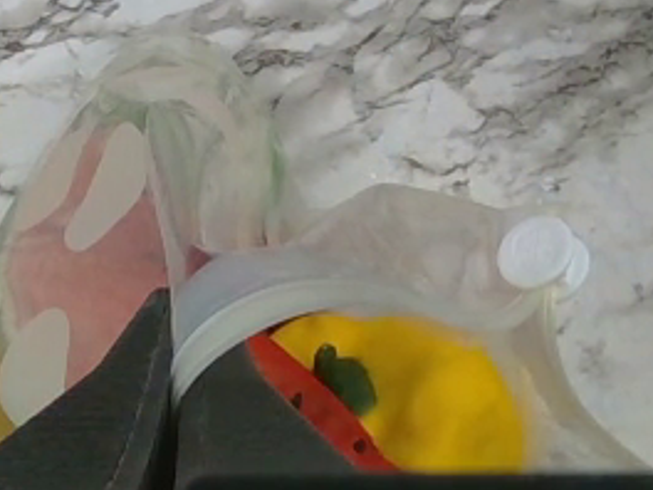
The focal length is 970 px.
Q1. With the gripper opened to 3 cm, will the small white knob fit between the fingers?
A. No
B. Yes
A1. B.

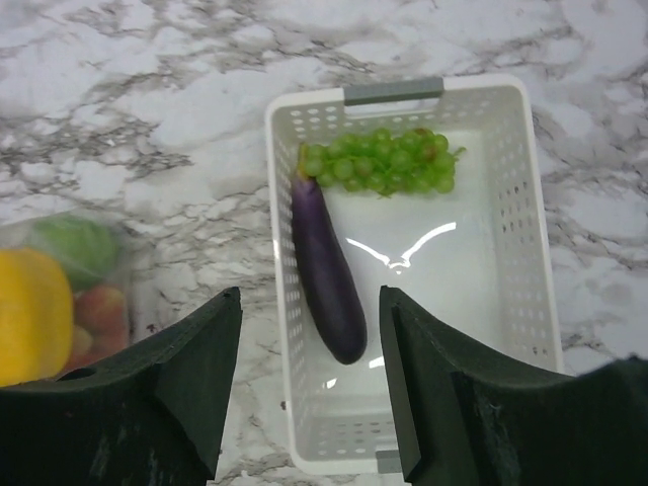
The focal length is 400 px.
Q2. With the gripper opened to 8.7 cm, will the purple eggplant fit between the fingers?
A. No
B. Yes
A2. B.

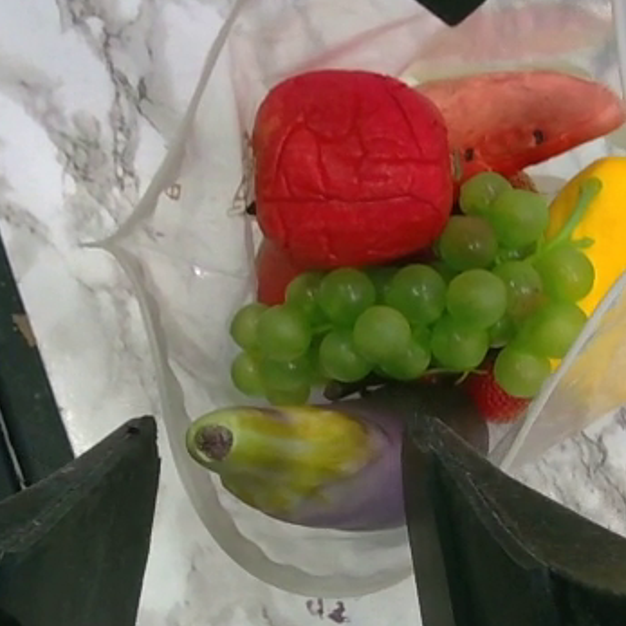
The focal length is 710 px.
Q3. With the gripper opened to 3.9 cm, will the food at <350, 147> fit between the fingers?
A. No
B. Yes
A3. A.

